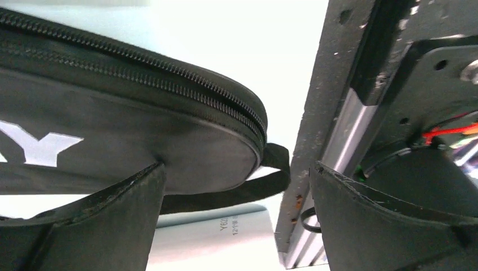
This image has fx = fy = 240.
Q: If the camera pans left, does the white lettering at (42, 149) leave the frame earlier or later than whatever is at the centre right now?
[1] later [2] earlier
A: [1]
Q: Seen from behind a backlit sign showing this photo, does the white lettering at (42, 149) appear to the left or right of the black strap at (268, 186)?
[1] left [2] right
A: [2]
